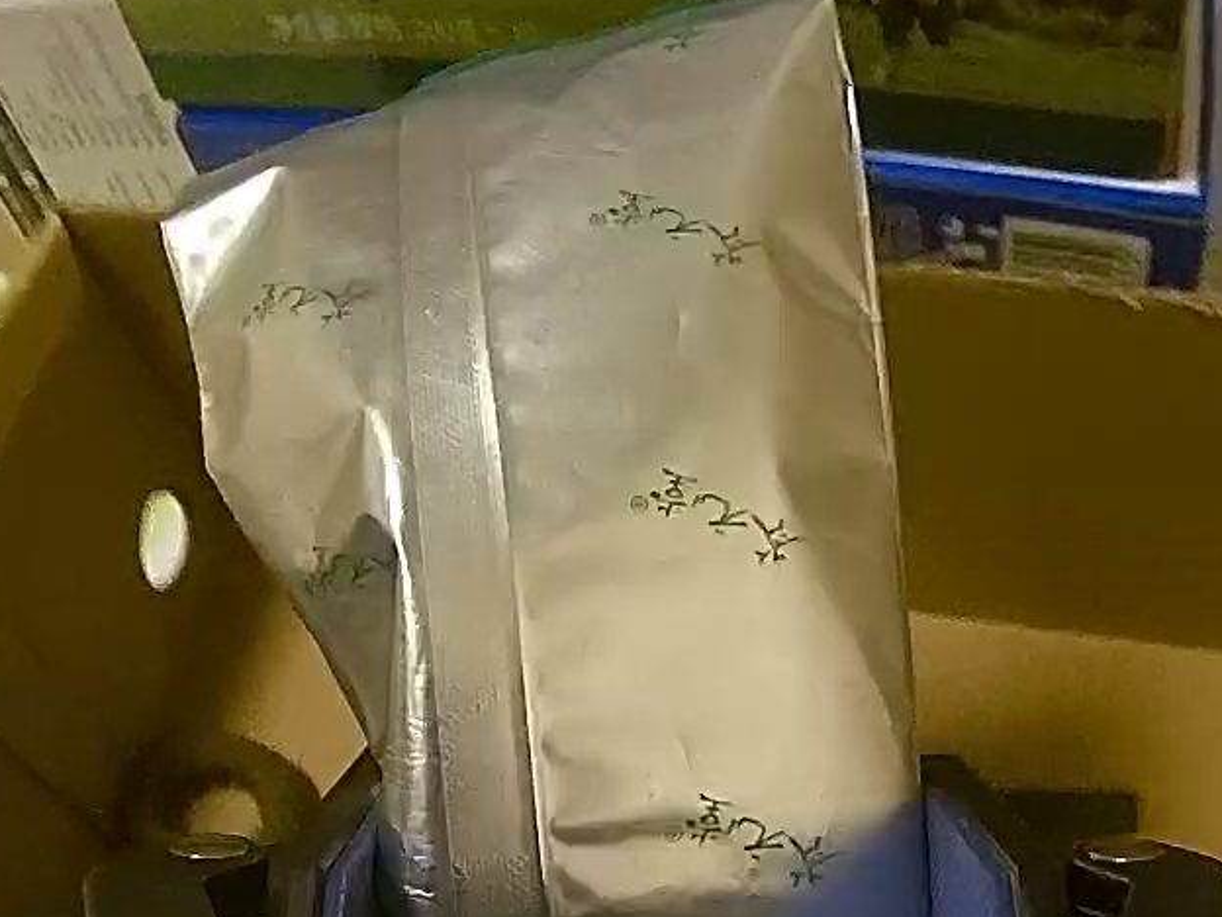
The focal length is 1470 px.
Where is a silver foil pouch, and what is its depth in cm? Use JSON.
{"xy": [541, 345], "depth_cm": 12.7}
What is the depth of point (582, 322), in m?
0.128
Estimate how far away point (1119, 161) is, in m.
0.326
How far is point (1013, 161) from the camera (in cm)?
33.5
